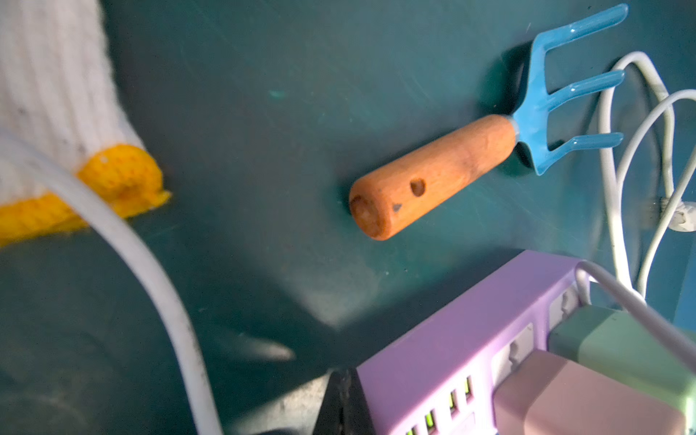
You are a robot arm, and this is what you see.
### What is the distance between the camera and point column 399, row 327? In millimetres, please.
approx. 117 mm

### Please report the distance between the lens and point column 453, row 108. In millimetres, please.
approx. 115 mm

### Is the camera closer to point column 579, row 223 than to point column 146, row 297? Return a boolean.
false

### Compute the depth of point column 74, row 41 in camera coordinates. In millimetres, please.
approx. 54 mm

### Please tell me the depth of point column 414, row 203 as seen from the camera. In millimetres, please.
approx. 83 mm

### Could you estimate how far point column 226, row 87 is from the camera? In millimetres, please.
approx. 72 mm

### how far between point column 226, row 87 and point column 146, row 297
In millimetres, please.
approx. 62 mm

